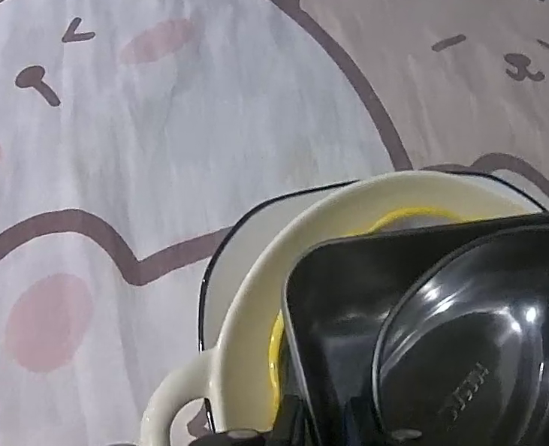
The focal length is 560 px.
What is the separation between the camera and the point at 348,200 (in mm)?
221

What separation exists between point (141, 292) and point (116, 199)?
5.2 cm

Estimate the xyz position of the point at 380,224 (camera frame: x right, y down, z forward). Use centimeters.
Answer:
(4.2, 0.1, 22.0)

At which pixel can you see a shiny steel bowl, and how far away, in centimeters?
[484,332], 17.7 centimeters

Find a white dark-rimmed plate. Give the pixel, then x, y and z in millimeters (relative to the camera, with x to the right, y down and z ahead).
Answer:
(246, 220), at (-12, -1, 235)

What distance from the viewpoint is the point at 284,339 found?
0.627 ft

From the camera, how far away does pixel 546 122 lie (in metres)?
0.350

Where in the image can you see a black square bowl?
(345, 318)

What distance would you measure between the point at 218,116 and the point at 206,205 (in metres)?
0.058

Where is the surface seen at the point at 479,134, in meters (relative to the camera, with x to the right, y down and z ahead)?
(0.127, -0.058, 0.334)

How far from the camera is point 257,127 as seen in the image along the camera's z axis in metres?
0.312

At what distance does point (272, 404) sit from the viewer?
0.609 ft

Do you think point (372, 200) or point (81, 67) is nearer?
point (372, 200)

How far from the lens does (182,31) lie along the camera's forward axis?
0.339 metres

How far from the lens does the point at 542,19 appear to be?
40.5cm

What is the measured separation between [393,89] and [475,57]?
0.261ft

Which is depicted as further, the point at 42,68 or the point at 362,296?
the point at 42,68

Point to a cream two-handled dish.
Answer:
(253,281)

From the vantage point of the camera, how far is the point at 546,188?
12.73 inches

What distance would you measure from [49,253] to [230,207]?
9.5 cm
